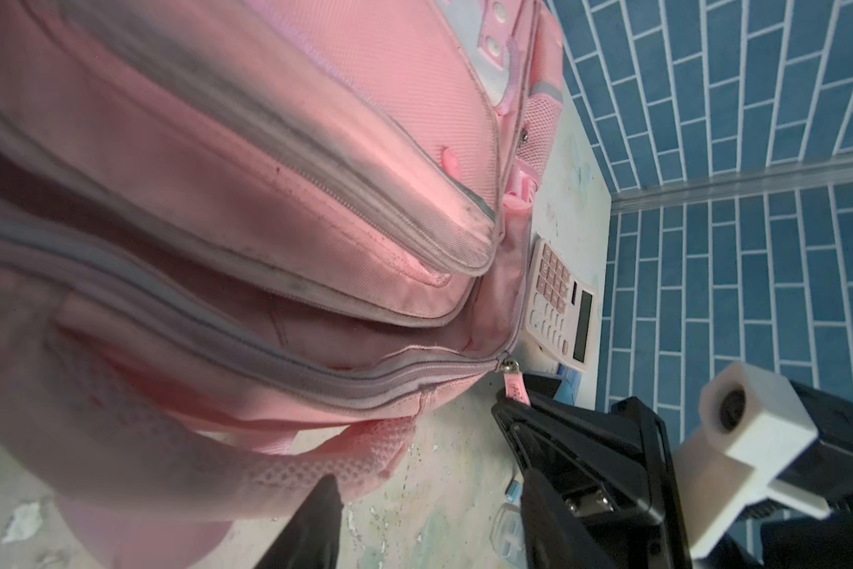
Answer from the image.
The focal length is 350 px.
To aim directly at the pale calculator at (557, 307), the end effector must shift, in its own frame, down.
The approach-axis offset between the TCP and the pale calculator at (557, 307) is 32.4 cm.
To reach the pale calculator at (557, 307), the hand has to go right.
